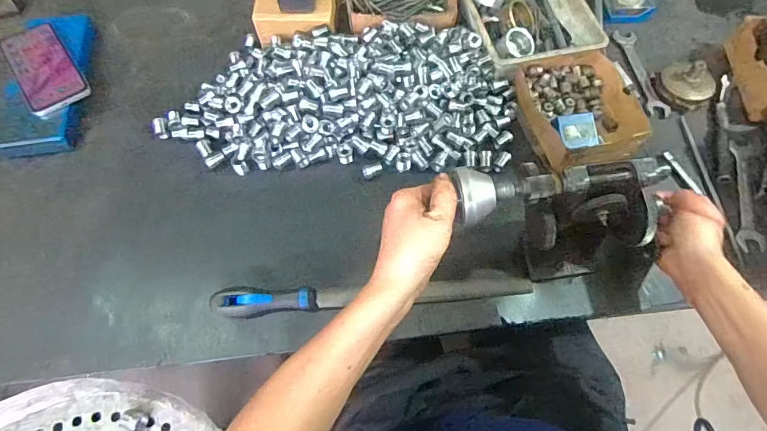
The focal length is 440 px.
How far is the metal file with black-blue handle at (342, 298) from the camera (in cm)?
50.4
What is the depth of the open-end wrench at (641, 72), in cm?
68.1
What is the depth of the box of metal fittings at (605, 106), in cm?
62.0
